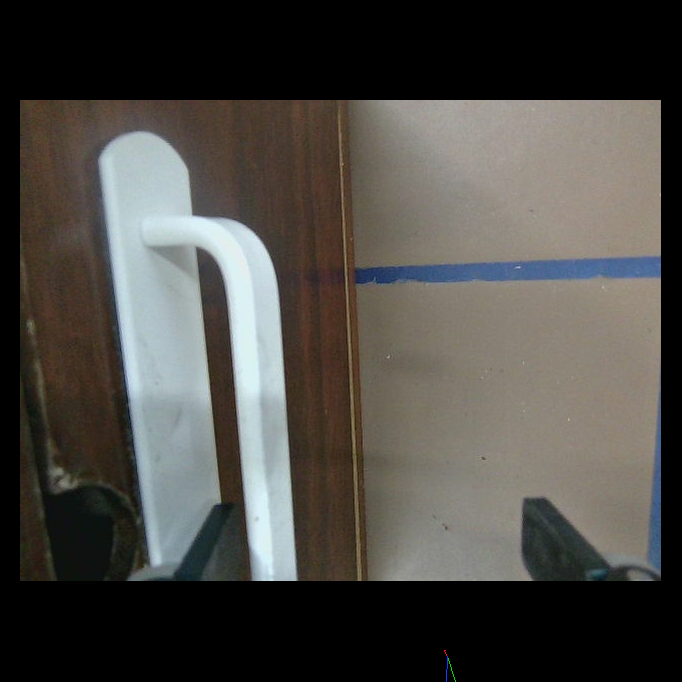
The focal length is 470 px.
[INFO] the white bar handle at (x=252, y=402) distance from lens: 4.4 inches
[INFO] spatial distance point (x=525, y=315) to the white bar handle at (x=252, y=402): 6.9 inches
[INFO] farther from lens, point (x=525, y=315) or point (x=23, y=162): point (x=525, y=315)
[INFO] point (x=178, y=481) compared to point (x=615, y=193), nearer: point (x=178, y=481)
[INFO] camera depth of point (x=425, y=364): 10.5 inches
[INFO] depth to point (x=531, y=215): 9.1 inches
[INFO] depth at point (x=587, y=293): 8.9 inches
